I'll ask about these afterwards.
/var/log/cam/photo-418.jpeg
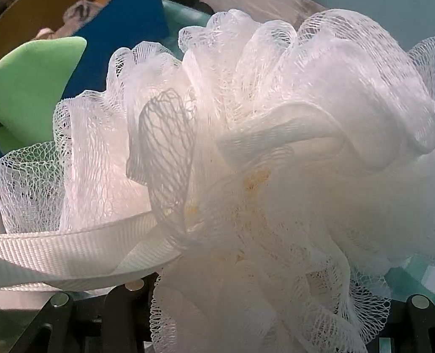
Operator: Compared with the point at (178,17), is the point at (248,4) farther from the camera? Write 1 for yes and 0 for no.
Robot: 1
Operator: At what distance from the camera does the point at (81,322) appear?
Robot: 0.057 meters
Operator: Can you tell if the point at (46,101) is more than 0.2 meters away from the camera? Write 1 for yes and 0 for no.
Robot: 0
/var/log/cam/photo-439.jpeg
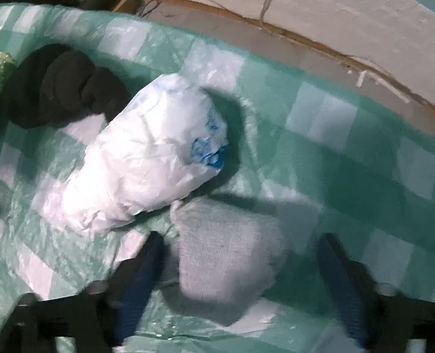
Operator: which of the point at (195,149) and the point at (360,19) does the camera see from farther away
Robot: the point at (360,19)
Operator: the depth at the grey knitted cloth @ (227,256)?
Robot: 0.106 meters
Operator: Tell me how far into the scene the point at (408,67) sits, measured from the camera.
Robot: 0.641 meters
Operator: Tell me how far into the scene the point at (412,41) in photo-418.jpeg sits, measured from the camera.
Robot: 0.543 meters
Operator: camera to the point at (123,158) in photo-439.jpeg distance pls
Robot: 0.100 meters
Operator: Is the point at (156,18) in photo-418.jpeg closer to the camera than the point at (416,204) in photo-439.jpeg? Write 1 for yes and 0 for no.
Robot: 0
